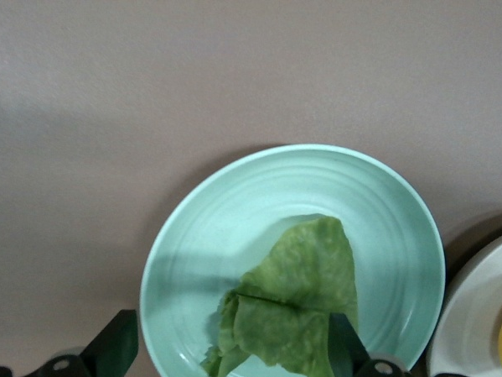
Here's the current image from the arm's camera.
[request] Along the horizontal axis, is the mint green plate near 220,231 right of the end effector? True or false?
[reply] False.
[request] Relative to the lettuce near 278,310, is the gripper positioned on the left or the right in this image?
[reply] left
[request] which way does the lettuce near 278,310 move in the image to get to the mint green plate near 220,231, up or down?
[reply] up
